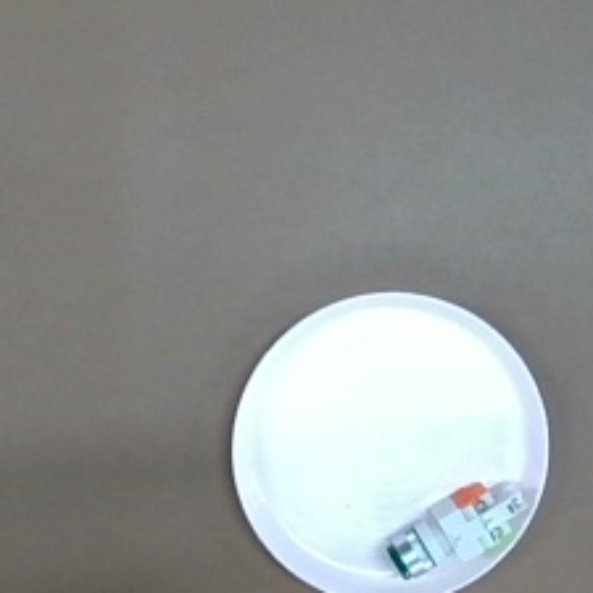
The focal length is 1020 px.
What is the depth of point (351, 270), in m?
0.60
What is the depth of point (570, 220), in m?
0.59
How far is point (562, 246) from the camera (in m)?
0.60
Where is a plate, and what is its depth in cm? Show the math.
Location: (391, 401)
Edge pixels: (233, 449), (546, 449)
Size in the image = 546 - 233 = 313 px
True size ≈ 18.5 cm
Distance = focal length · true size / size in the image = 1020 · 18.5 / 313 = 60.3 cm
